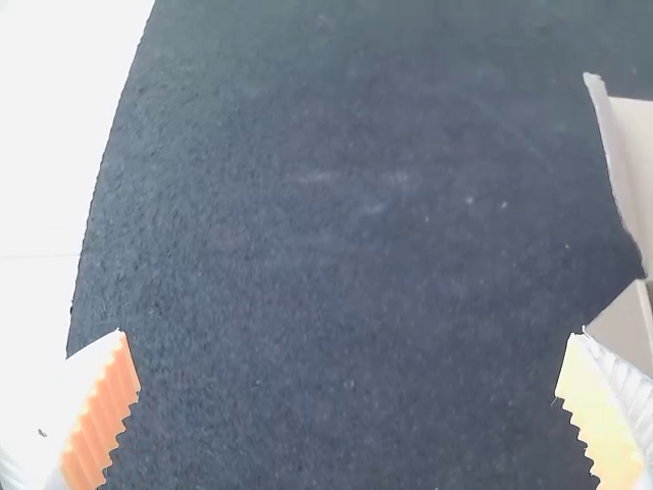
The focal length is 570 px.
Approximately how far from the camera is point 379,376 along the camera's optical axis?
1.128ft

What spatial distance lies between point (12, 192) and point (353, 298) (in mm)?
318

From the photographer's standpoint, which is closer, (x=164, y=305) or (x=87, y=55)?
(x=164, y=305)

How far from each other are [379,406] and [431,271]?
98mm

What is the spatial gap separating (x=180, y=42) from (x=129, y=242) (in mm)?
214

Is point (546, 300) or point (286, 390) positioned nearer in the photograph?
point (286, 390)

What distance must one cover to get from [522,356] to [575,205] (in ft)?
0.43

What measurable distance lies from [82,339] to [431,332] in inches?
9.44

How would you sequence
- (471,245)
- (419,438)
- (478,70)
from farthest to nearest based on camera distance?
(478,70) → (471,245) → (419,438)

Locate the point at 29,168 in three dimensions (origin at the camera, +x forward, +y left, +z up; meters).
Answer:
(0.422, 0.290, 0.078)

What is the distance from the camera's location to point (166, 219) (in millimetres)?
390

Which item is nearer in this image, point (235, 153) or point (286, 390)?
point (286, 390)

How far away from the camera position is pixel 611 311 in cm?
31.9

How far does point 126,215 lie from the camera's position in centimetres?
39.2

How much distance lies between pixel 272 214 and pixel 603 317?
0.24 metres

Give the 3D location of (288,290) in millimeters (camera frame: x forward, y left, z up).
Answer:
(368, 42, -23)

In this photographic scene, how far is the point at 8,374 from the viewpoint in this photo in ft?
1.11

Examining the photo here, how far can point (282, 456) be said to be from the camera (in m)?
0.32

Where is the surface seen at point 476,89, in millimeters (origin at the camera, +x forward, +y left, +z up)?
(448, -105, 140)

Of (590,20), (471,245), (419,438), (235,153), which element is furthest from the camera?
(590,20)

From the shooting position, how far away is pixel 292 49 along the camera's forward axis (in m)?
0.47

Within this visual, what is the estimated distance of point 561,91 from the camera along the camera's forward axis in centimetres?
45.2

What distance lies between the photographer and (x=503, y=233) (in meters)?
0.39
